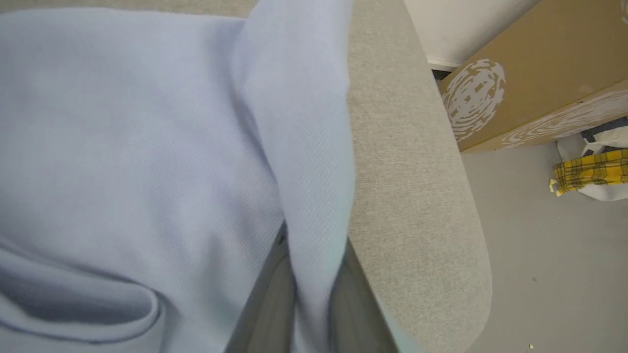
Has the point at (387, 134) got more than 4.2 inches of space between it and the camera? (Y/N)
Y
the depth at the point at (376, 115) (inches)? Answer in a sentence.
In camera coordinates, the point at (376, 115) has a depth of 9.0 inches.
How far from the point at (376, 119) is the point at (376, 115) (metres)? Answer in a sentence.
The actual distance between the point at (376, 115) and the point at (376, 119) is close to 0.004 metres.
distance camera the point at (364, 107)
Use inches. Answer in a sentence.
In camera coordinates, the point at (364, 107) has a depth of 9.0 inches.
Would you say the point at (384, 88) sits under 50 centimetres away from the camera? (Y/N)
Y
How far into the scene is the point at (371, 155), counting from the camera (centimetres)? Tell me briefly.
The point at (371, 155) sits 21.3 centimetres from the camera.
